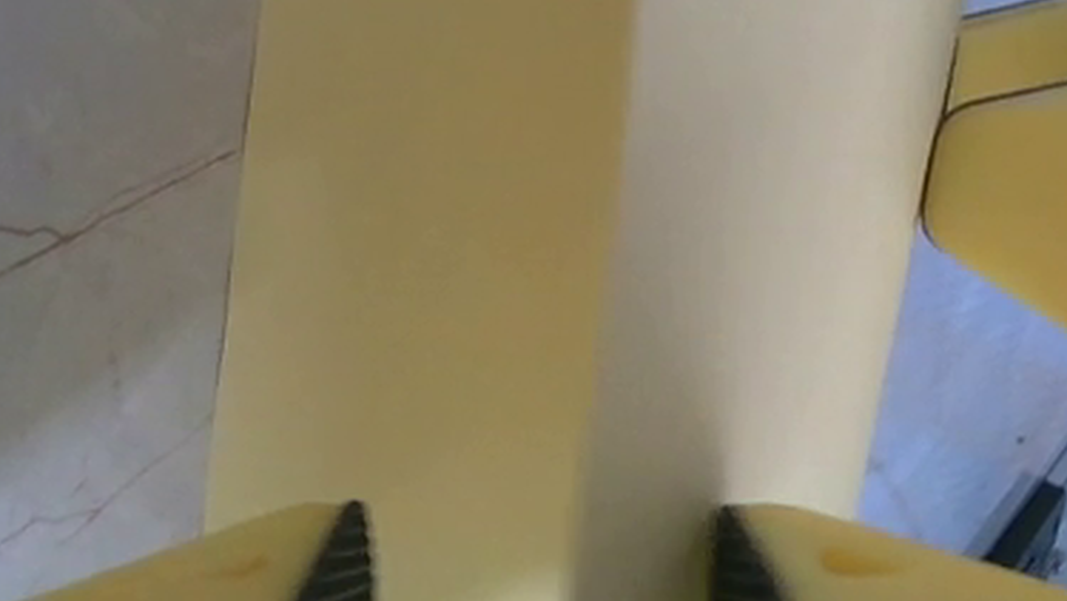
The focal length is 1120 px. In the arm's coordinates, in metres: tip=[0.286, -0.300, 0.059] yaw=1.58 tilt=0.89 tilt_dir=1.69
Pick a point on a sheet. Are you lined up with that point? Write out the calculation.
Sheet: at (490, 24)
Where the gripper would land if it went straight down: (375, 467)
Error right in the picture ≈ 0.011 m
Error up in the picture ≈ 0.042 m
Picture right, in the arm's axes = (cos(yaw), sin(yaw)) = (cos(1.58), sin(1.58)) = (-0.009, 1.000)
Picture up, in the arm's axes = (-sin(yaw), cos(yaw)) = (-1.000, -0.009)
Move = error right × picture right + error up × picture up = 0.011 × (-0.009, 1.000) + 0.042 × (-1.000, -0.009) = (-0.042, 0.011) m
Goal = tip + move = (0.286, -0.300) + (-0.042, 0.011) = (0.244, -0.289) m
Distance to move = √((-0.042)² + 0.011²) = 0.043 m
Lined up (within 0.02 m)? 0.043 ≥ 0.02, so no
